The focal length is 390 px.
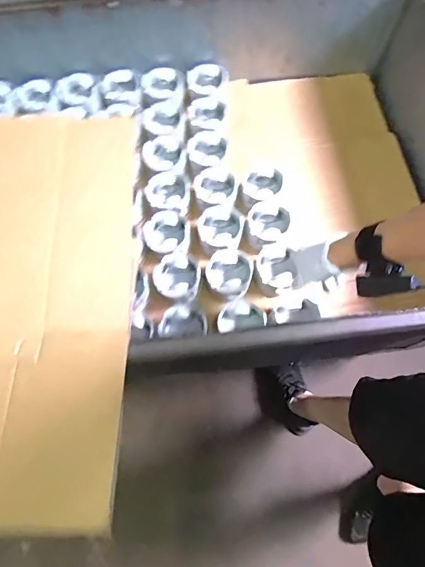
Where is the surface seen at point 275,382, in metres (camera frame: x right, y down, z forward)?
(0.186, 0.293, 1.169)

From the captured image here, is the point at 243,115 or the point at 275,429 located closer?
the point at 243,115

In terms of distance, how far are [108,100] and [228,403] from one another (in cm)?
88.5

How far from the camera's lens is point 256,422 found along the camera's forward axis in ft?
3.78

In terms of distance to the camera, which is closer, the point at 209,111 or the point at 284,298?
the point at 284,298

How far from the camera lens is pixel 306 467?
43.74 inches

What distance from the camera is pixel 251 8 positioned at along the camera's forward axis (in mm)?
893

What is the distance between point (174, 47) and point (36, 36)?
31.8 centimetres

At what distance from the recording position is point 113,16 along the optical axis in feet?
2.89

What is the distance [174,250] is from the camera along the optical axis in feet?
2.78

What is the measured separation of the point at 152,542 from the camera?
1.11 metres

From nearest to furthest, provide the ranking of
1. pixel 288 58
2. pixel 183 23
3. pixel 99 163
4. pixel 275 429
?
pixel 99 163
pixel 183 23
pixel 288 58
pixel 275 429

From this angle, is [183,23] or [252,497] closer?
[183,23]

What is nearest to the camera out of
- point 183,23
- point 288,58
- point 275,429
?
point 183,23

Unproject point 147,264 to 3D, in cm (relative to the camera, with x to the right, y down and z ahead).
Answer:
(-14.5, -4.1, 87.6)

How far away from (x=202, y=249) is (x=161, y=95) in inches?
16.99

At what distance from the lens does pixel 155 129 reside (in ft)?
3.13

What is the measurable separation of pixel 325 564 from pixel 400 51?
4.249 feet

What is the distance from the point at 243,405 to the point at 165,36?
3.276 ft

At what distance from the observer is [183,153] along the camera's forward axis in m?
0.91

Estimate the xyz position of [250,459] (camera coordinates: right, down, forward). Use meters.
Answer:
(0.108, 0.496, 1.114)

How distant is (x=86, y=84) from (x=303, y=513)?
1251 mm

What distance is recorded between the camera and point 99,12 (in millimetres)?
871
